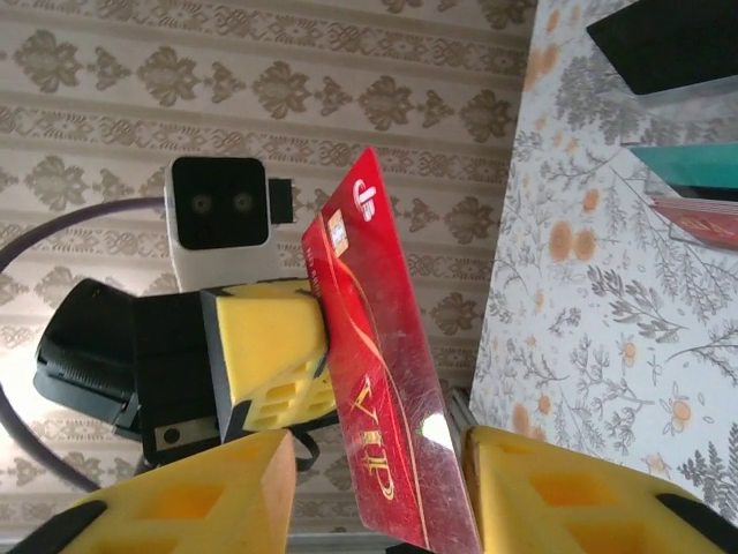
Check the photo: how much farther is the surface at x=472, y=337 than the surface at x=692, y=306? A rough figure will do. Say it as you would aloud. Answer: Forty centimetres.
What distance is there between the surface at x=285, y=335 and the surface at x=472, y=337? A rough figure will do. Say it as you would aloud. Answer: Fifty-nine centimetres.
Depth check: which is nearer the camera, the surface at x=475, y=312 or the surface at x=285, y=335? Answer: The surface at x=285, y=335.
Give me the range from the camera to the surface at x=577, y=253. A rough figure will do. Say it as you would aloud. Answer: Forty-one centimetres.
How far is the surface at x=499, y=412 from me, looking through this camera? A rough figure will do. Say it as you would aloud. Answer: Fifty-four centimetres.
How far off is the surface at x=30, y=194 from whoever took this picture? A rough figure will do. Say it as you would aloud. Answer: Fifty-six centimetres.
Now find how far the surface at x=499, y=412 is from the surface at x=577, y=253. A rough figure will do. Say it as you would aloud. Answer: Twenty-three centimetres.
Judging from the image, how far is the surface at x=692, y=306 from the surface at x=30, y=194? A rough figure will do. Say it as you would aloud. Answer: Seventy centimetres.
